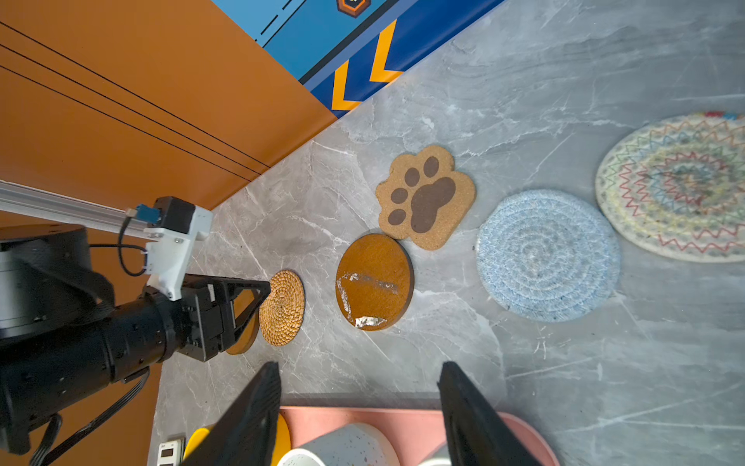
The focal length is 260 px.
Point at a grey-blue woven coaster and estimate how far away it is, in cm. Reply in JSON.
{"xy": [547, 243], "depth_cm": 22.7}
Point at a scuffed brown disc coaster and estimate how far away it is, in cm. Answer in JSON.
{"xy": [376, 270], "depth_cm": 31.8}
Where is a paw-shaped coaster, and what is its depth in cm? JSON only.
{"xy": [425, 195], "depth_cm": 31.0}
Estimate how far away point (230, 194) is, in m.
0.661
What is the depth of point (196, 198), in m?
0.656
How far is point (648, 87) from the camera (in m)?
0.219
